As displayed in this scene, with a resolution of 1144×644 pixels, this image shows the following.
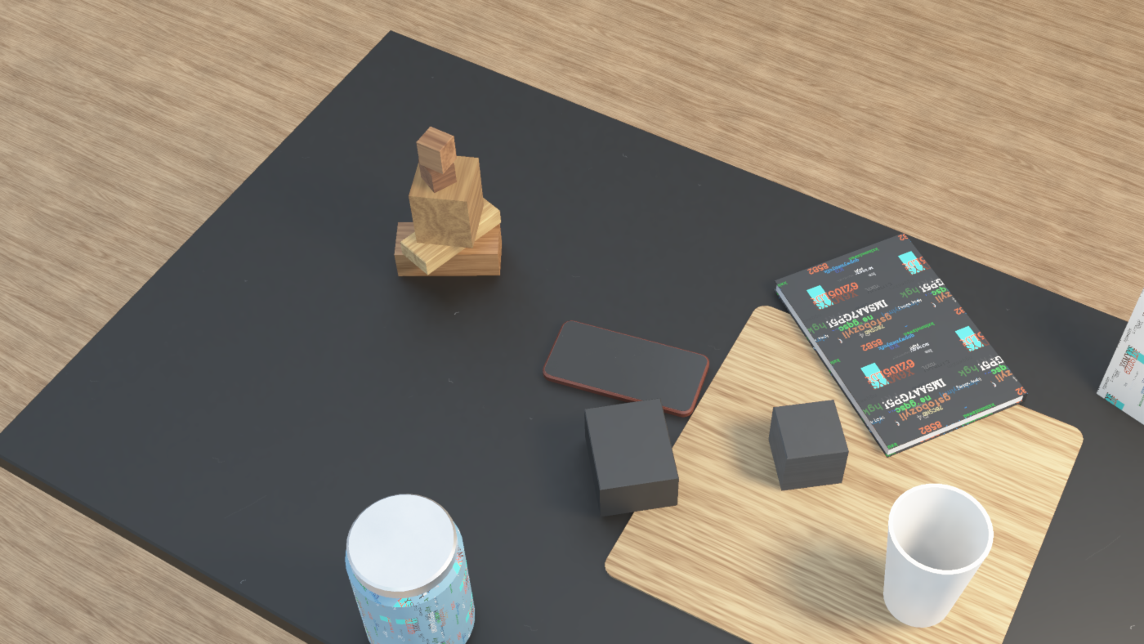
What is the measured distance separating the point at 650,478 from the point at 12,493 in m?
1.19

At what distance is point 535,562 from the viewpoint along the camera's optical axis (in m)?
1.22

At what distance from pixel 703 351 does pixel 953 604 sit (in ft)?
1.08

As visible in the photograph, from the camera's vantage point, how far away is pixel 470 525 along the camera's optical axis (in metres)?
1.24

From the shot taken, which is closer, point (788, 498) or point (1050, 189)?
point (788, 498)

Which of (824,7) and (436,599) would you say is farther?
(824,7)

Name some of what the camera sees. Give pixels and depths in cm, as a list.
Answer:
- cup (936, 543): 117.0 cm
- block (436, 149): 127.9 cm

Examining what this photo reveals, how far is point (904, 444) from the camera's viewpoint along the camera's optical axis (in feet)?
4.16

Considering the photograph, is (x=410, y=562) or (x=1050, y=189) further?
(x=1050, y=189)

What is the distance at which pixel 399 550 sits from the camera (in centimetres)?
108.1

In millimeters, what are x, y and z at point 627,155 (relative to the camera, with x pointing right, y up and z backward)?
(56, 169, -1499)

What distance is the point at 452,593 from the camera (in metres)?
1.10

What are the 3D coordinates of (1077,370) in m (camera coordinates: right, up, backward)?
(0.454, -0.044, -1.322)

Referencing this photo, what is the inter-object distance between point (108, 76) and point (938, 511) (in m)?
1.87

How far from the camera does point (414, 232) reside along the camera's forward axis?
1.38m

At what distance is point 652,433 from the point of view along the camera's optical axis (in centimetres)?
123.7

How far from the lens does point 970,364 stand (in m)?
1.31

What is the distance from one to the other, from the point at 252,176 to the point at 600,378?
0.44 m
